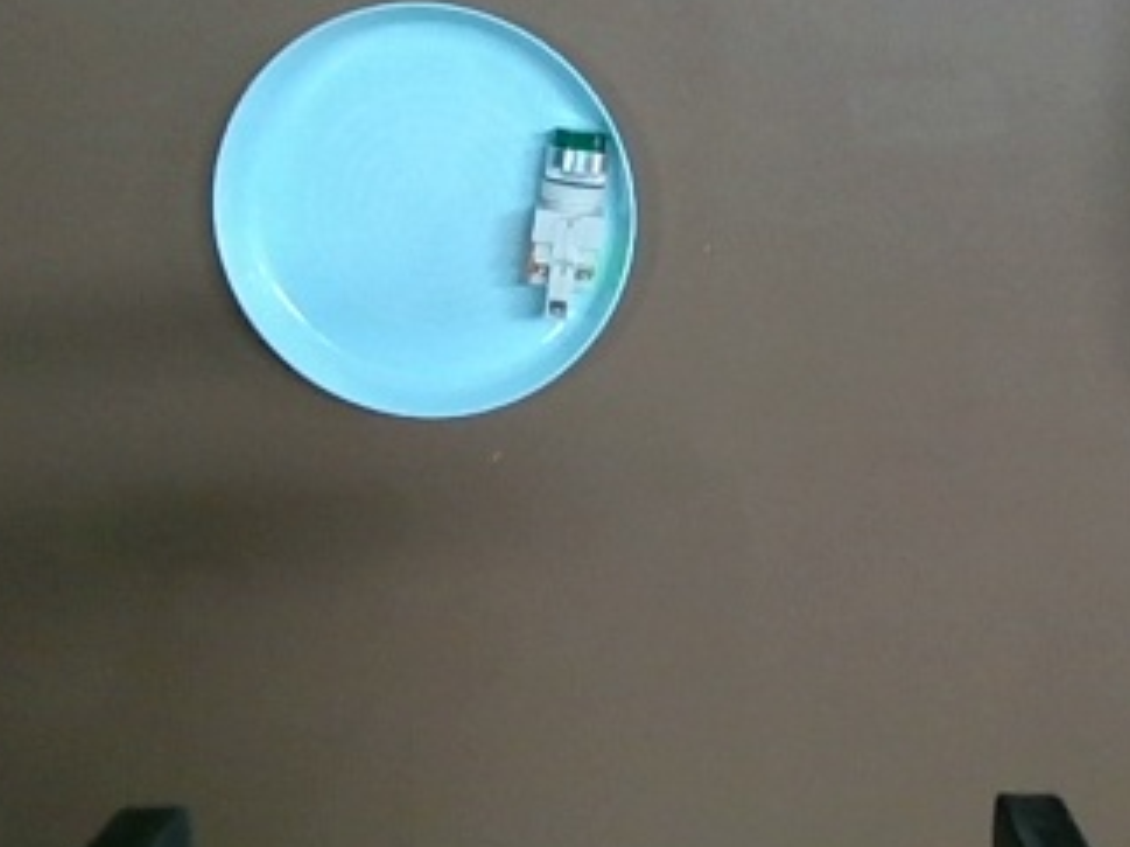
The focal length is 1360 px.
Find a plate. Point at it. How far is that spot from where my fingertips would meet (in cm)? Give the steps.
Where the fingertips would meet: at (601, 831), depth ≈ 16.4 cm
Plate: at (383, 145), depth ≈ 60.1 cm
Forward = object depth - fingertip depth = 60.1 - 16.4 = 43.7 cm
Right of the fingertips ≈ -12.4 cm
Down from the fingertips ≈ -13.9 cm
Distance = √(forward² + right² + down²) = √(43.7² + (-12.4)² + (-13.9)²) = 47.5 cm
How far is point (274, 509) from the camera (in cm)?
64.1
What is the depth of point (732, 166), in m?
0.612
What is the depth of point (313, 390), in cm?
62.8
